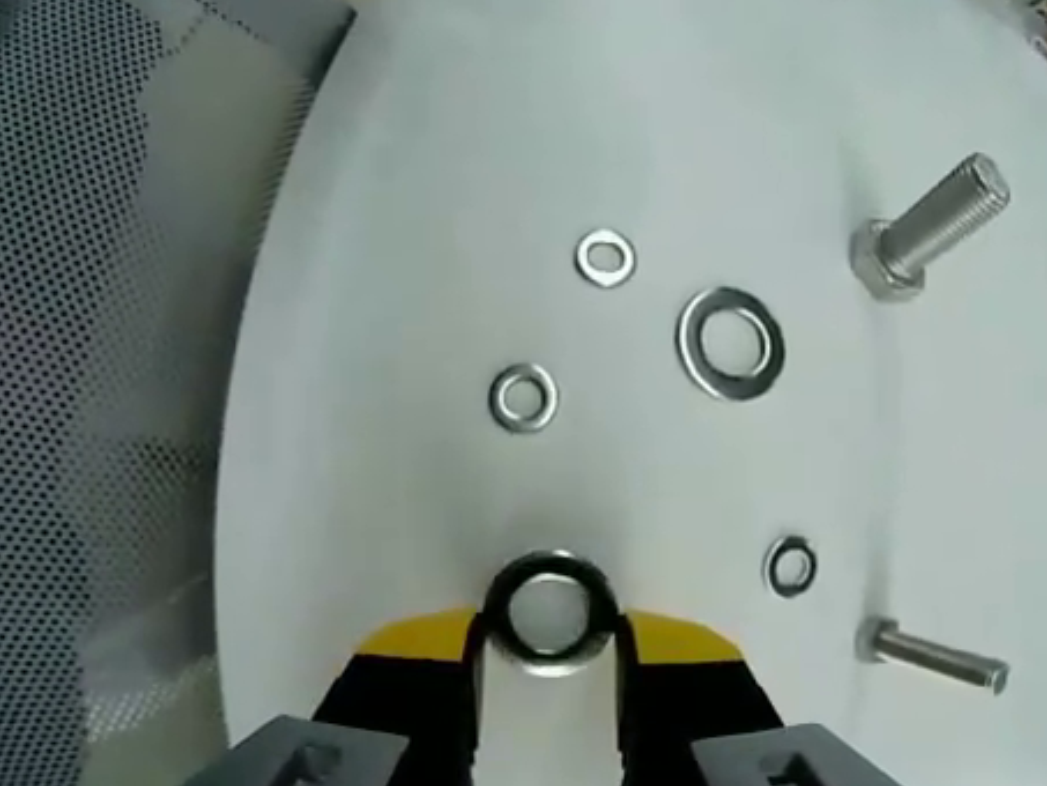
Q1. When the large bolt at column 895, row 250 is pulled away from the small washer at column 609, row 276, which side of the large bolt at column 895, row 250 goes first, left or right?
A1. right

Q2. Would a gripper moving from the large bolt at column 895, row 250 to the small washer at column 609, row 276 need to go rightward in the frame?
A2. no

